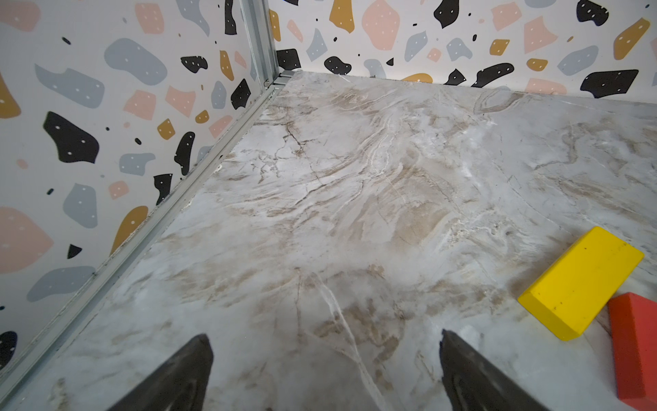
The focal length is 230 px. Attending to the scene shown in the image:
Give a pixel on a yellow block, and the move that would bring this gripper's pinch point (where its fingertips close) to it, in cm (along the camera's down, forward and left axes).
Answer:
[582,280], offset (-1.0, 5.7, -17.1)

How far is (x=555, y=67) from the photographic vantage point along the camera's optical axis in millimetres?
333

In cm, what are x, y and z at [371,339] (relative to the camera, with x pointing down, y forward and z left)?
(7.6, 14.8, -3.0)

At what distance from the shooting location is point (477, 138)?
27.2 cm

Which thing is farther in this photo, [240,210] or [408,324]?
[240,210]

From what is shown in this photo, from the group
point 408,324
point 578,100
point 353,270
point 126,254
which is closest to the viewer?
point 408,324

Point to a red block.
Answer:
(635, 345)

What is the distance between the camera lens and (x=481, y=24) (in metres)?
0.325

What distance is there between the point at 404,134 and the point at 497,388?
0.868 ft

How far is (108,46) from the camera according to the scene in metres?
0.217

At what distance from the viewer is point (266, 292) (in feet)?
0.558

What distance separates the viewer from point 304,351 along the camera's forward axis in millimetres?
146

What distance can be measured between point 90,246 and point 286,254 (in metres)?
0.203

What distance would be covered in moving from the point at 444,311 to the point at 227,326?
0.486 ft

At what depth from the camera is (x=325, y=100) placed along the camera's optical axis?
0.344 meters

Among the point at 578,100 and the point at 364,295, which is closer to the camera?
the point at 364,295

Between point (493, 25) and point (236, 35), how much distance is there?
0.378 m

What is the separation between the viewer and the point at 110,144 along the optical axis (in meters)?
0.230

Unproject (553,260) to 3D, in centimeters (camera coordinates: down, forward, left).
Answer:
(3.3, 17.6, -17.6)
